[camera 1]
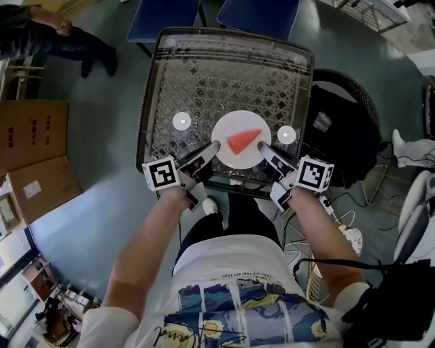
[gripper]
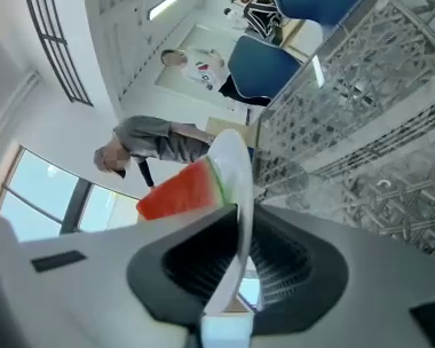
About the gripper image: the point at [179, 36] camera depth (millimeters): 4066
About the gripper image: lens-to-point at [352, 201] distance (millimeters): 215
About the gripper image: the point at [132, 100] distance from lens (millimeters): 3391
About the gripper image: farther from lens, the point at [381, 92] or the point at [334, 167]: point at [334, 167]
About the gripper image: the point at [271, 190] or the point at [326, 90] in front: point at [326, 90]
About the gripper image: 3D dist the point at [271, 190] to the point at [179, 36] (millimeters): 5585
